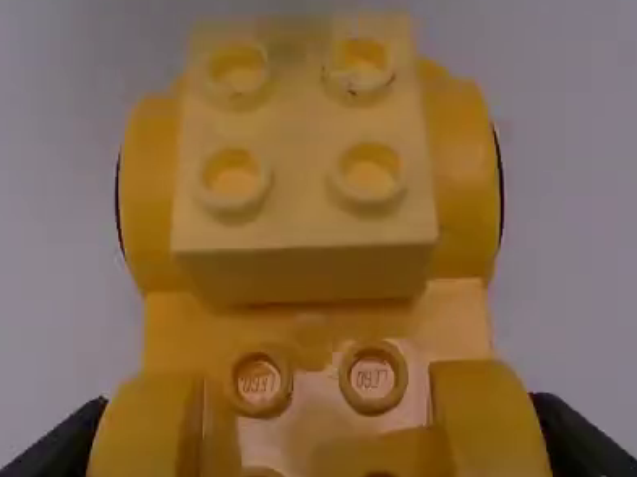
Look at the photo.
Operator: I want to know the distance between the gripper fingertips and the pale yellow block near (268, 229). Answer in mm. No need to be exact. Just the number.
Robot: 38
